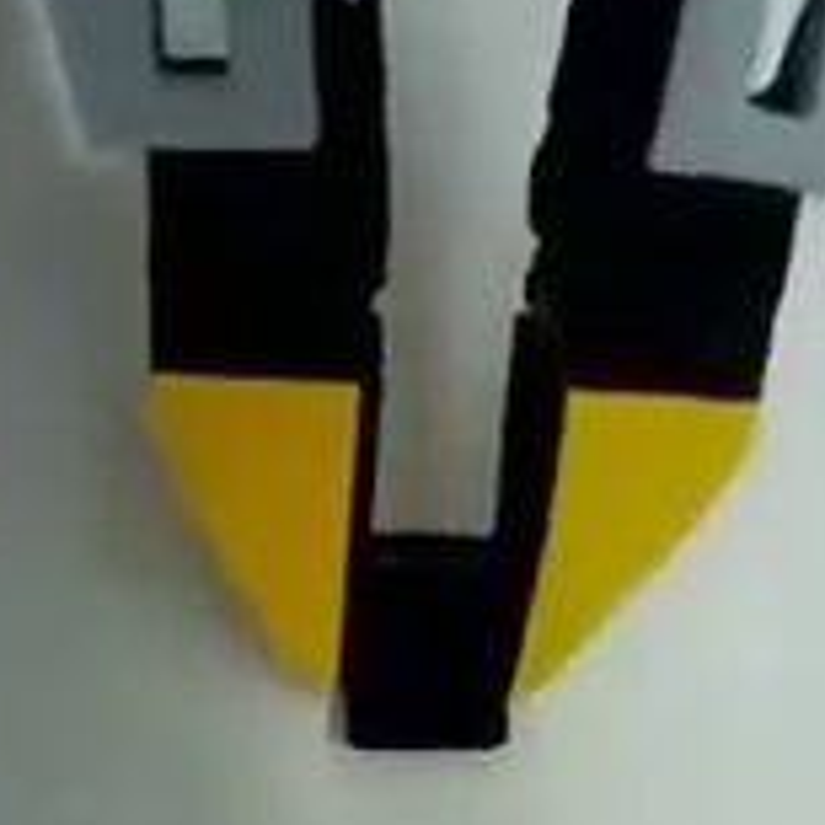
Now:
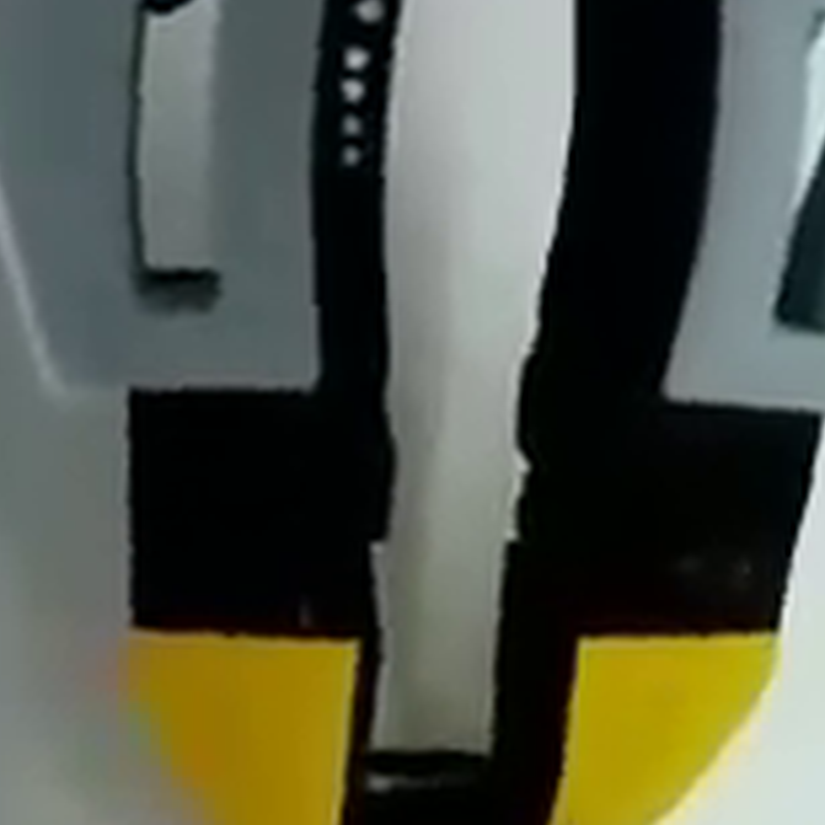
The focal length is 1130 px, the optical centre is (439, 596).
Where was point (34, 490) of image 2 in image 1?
[61, 360]
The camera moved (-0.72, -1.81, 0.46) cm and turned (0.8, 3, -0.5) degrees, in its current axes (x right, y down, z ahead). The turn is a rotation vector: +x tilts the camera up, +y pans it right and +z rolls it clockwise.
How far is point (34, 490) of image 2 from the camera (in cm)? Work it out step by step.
Match in image 1: (61, 360)
Lens distortion: too large to triangulate
Depth: about 14.8 cm
